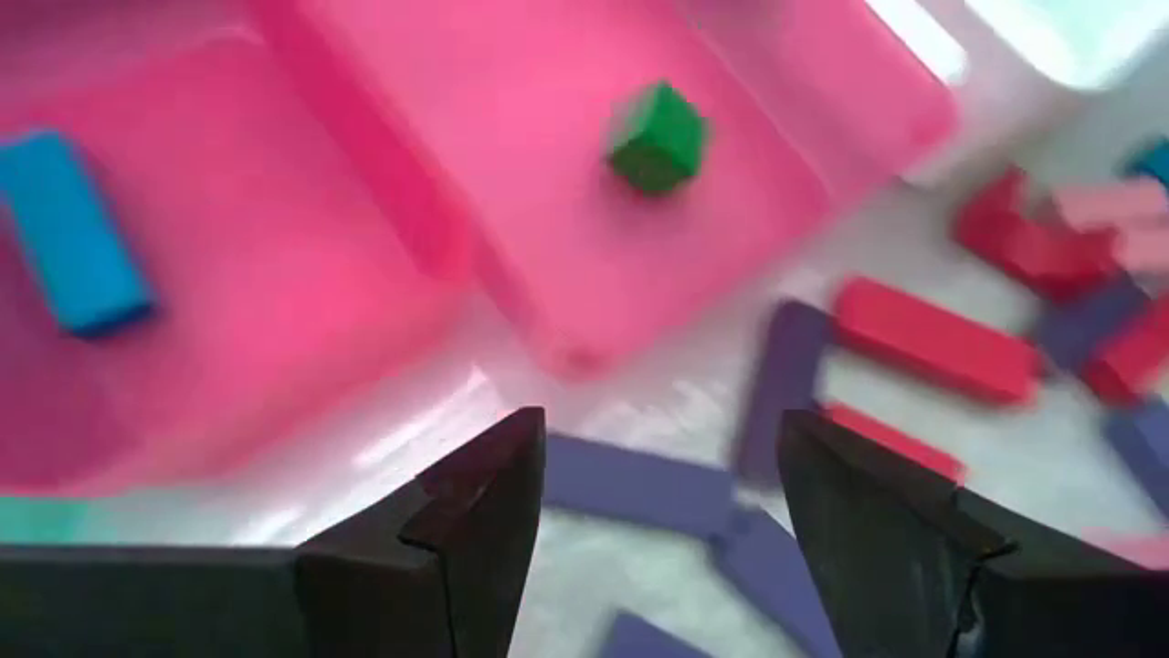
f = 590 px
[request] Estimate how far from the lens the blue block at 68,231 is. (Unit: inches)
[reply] 7.8 in or so.
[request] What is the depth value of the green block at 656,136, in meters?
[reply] I'd estimate 0.237 m.
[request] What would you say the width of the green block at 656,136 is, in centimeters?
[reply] Approximately 4.2 cm.
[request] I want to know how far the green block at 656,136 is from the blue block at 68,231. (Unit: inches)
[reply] Roughly 8.3 in in a straight line.
